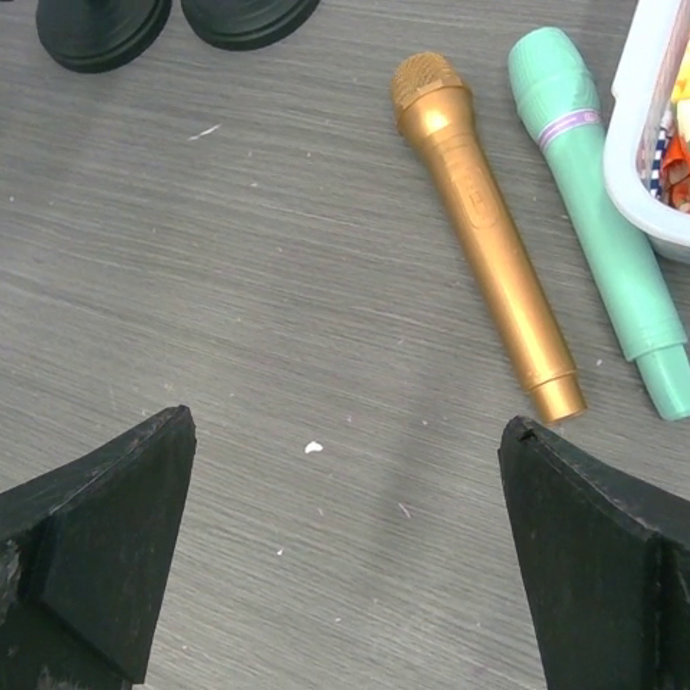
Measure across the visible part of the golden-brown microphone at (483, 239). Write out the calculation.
Real size ≈ 22.8 cm
Edge pixels: (413, 57), (554, 422)
Size in pixels = √((554 - 413)² + (422 - 57)²) = 391 px
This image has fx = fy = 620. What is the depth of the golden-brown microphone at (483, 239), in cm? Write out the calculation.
Depth = focal length × real size / size in pixels = 620 × 22.8 / 391 = 36.2 cm
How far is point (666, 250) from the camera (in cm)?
32.9
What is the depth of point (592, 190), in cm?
33.7
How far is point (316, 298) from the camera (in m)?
0.393
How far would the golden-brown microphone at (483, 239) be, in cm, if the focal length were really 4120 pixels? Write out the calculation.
Depth = focal length × real size / size in pixels = 4120 × 22.8 / 391 = 240.2 cm
